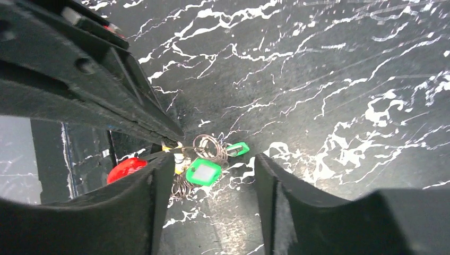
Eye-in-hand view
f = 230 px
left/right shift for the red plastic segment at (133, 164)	left: 0.064 meters
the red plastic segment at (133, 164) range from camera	0.180 meters
